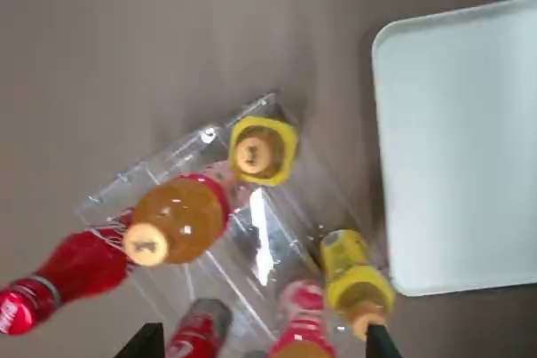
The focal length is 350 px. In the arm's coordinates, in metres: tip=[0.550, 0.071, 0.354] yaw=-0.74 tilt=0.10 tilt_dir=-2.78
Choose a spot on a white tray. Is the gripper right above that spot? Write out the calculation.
White tray: at (472, 80)
Where the gripper would land: (295, 199)
Offset right in the picture ~ 0.231 m
Offset up in the picture ~ 0.159 m
Picture right, in the arm's axes = (cos(yaw), sin(yaw)) = (cos(-0.74), sin(-0.74)) = (0.738, -0.674)
Picture up, in the arm's axes = (-sin(yaw), cos(yaw)) = (0.674, 0.738)
Move = offset right * picture right + offset up * picture up = 0.231 * (0.738, -0.674) + 0.159 * (0.674, 0.738) = (0.278, -0.038) m
Target = tip + move = (0.550, 0.071) + (0.278, -0.038) = (0.828, 0.033) m
Distance to move = sqrt(0.278**2 + (-0.038)**2) = 0.281 m
Lined up (within 0.02 m)? 0.281 >= 0.02, so no
